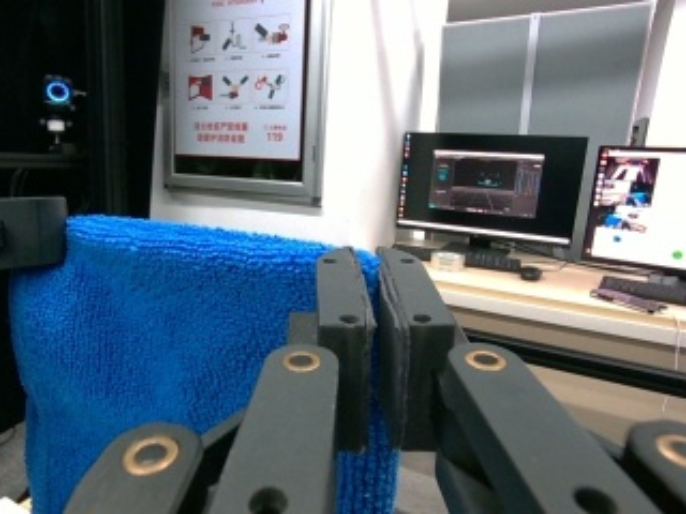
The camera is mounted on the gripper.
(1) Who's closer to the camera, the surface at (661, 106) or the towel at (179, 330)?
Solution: the towel at (179, 330)
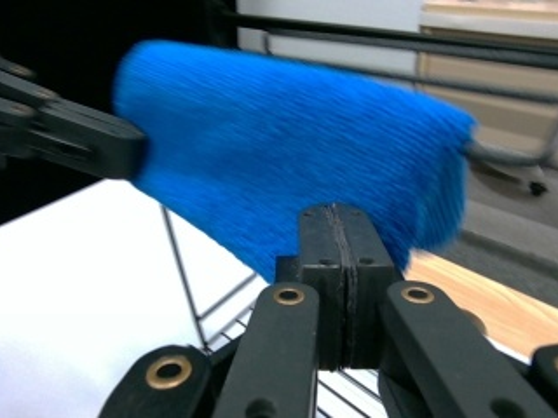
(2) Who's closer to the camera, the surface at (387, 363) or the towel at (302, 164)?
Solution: the surface at (387, 363)
